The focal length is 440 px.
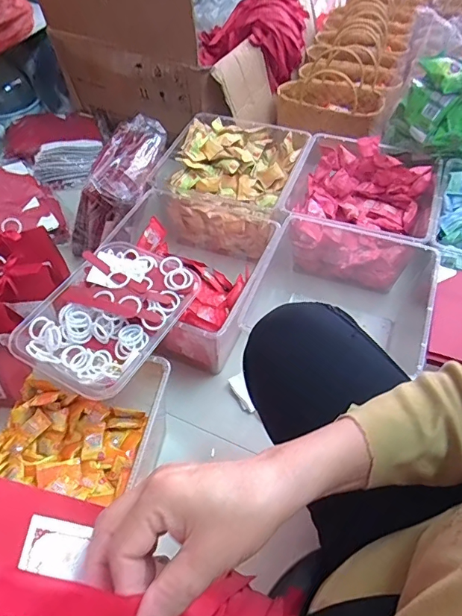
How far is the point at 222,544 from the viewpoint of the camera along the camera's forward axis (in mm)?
239

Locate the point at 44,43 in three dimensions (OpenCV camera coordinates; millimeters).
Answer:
(-525, -743, 1289)

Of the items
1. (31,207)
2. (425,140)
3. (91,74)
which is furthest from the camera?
(91,74)

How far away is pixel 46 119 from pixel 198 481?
1.412 meters

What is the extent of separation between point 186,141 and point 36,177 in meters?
0.453

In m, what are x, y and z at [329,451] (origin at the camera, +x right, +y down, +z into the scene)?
(0.063, 0.092, 0.274)

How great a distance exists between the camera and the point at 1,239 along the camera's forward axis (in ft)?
2.899

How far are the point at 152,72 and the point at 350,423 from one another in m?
1.176

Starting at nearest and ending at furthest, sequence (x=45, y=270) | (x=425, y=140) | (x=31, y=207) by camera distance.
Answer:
(x=45, y=270) → (x=425, y=140) → (x=31, y=207)

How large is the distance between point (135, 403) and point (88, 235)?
42.9 cm

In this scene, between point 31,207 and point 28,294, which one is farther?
point 31,207

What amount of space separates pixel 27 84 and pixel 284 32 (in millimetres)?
818

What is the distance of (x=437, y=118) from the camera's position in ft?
3.132

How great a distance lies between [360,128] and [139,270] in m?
0.786

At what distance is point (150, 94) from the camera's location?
124.8cm

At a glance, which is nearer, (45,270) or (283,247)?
(45,270)

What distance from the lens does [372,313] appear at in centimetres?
96.9

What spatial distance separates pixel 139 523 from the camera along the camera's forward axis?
24.1 centimetres

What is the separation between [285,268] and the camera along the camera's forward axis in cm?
102.8

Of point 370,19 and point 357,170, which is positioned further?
point 370,19

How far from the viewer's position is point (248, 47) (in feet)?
4.006

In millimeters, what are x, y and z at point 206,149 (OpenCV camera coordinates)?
(-57, -370, 1047)

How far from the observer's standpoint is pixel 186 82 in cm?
116.4
